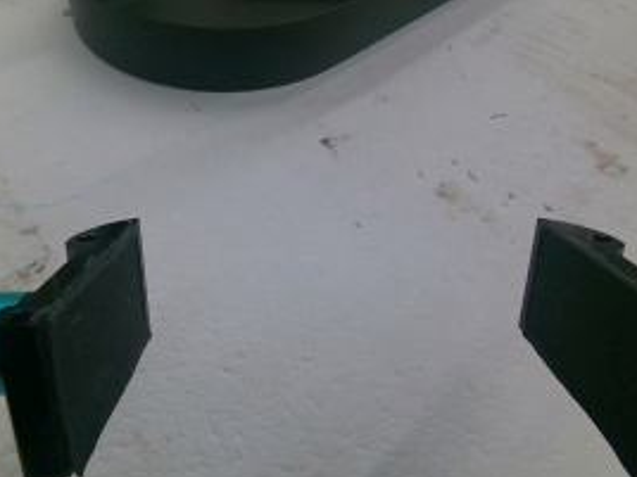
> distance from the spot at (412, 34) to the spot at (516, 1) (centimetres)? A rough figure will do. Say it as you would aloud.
nine centimetres
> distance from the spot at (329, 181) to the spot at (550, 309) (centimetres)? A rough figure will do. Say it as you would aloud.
eleven centimetres
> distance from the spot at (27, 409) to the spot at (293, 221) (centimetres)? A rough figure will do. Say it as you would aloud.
twelve centimetres
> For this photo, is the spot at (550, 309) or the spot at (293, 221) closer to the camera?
the spot at (550, 309)
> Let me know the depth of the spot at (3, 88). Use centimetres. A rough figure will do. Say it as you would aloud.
twenty-one centimetres
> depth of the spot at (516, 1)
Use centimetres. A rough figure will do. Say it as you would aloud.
thirty-one centimetres
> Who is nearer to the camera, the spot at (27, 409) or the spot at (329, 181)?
the spot at (27, 409)
